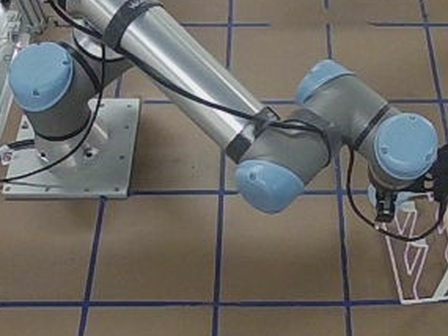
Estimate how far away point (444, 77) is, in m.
1.332
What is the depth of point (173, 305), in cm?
106.1
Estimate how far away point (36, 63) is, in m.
1.033
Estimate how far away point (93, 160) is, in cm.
118.7
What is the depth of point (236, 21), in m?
1.420
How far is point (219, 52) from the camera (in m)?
1.371
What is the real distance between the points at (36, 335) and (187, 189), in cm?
39.6
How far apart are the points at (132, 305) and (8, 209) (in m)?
0.342
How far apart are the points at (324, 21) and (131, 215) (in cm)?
69.1
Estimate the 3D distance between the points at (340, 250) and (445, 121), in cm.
39.5
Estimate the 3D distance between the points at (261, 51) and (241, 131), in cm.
76.2
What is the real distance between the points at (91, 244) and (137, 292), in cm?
14.1
